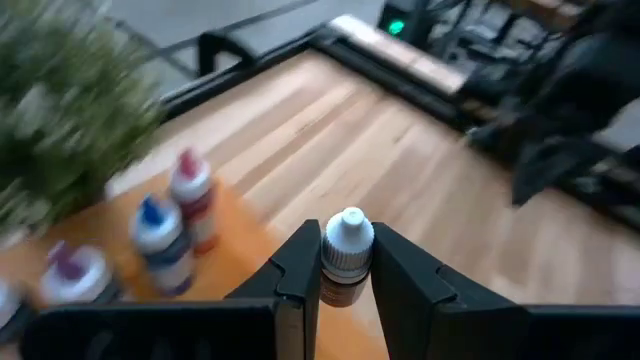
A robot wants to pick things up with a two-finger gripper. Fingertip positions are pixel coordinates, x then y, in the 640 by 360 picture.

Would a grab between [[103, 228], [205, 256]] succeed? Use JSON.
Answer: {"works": true}

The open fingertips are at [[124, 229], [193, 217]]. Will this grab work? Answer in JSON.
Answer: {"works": true}

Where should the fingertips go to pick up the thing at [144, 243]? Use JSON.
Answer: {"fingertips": [[109, 245], [204, 218]]}

